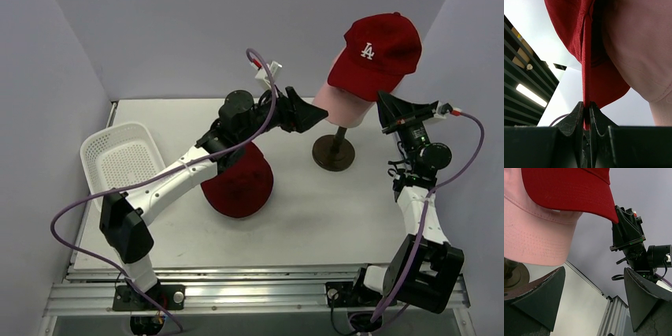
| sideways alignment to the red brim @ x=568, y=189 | left by 41 mm |
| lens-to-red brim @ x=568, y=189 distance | 197 mm |
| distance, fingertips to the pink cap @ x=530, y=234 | 129 mm |
